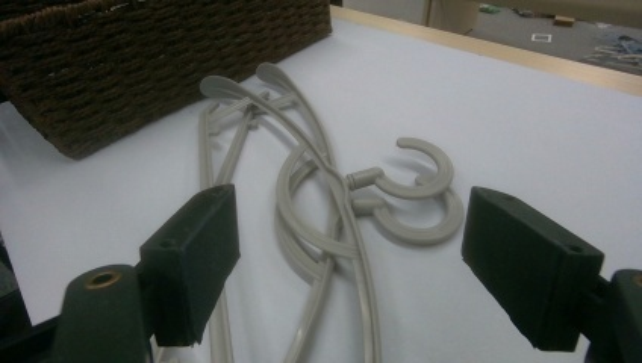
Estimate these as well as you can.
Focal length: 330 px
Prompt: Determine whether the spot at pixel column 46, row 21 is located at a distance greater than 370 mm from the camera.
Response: No.

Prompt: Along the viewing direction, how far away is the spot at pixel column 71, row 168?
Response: Approx. 309 mm.

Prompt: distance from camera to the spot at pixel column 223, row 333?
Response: Approx. 189 mm.

